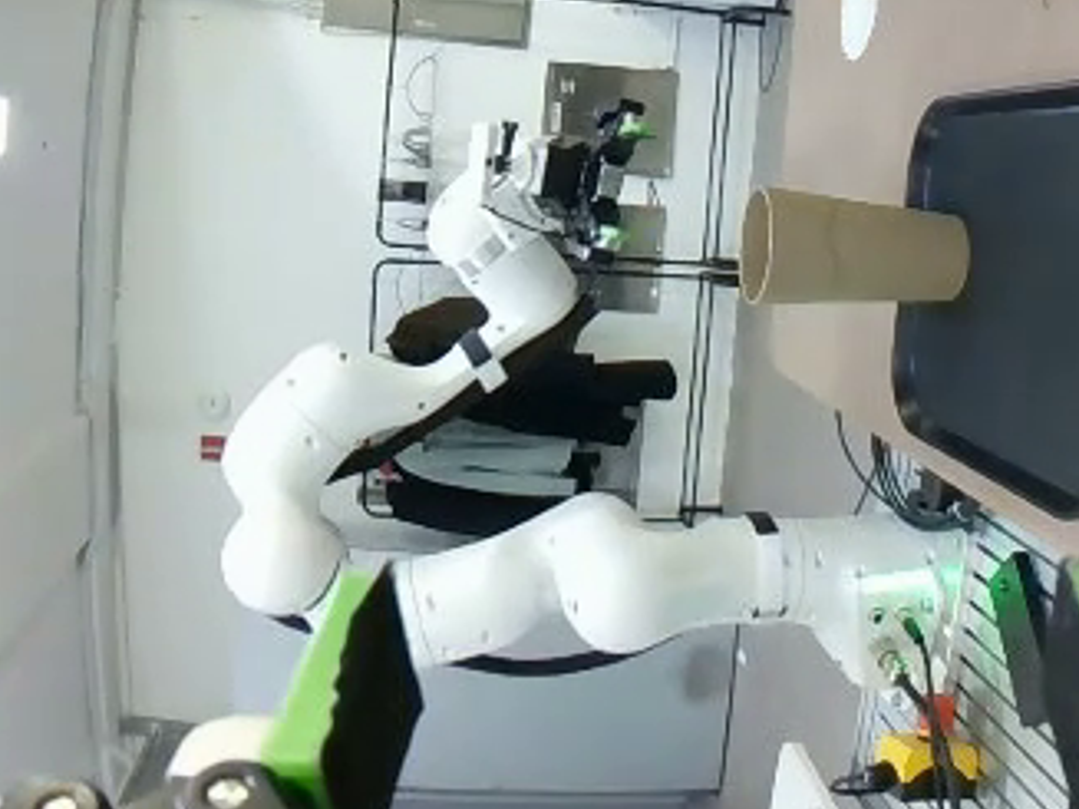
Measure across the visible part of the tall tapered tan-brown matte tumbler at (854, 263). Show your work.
Real size ≈ 6.9 cm
Opposite edges: (854, 203), (854, 298)
Size in the image = 298 - 203 = 95 px
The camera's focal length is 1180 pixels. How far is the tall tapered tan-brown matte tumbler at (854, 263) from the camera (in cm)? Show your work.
Depth = focal length × real size / size in the image = 1180 × 6.9 / 95 = 85.7 cm
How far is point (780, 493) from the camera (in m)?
4.194
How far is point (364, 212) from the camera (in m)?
4.624
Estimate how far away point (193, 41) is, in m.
4.498
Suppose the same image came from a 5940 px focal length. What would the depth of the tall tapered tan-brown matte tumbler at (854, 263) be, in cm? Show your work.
Depth = focal length × real size / size in the image = 5940 × 6.9 / 95 = 431.4 cm
